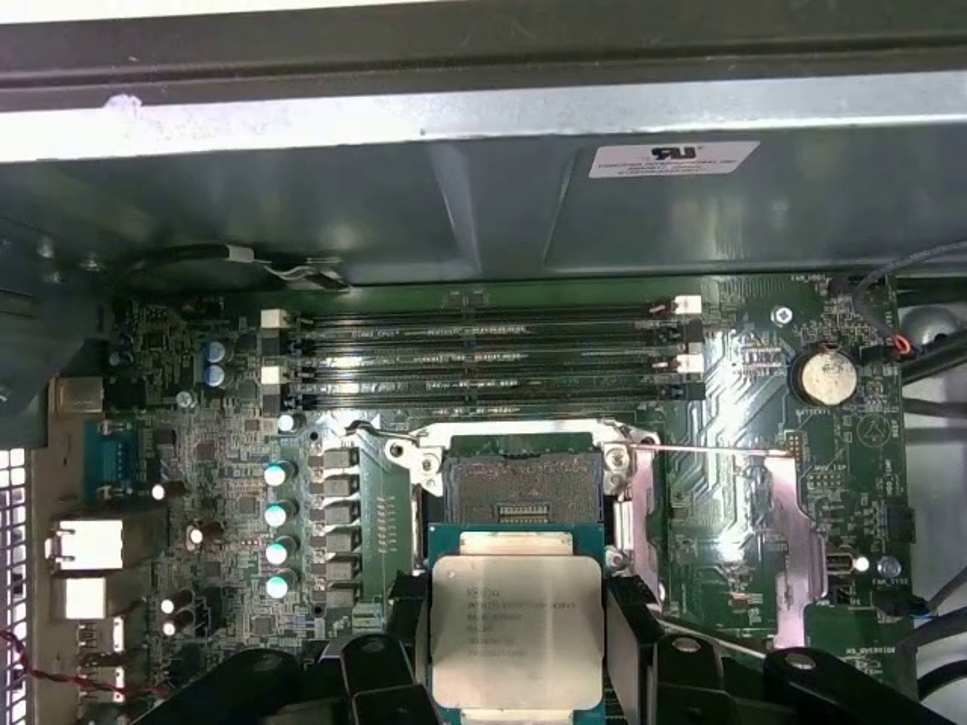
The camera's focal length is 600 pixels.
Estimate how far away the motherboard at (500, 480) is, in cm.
22.5
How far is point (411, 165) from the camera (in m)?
0.109
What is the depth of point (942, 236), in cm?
17.7
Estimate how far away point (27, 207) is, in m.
0.117
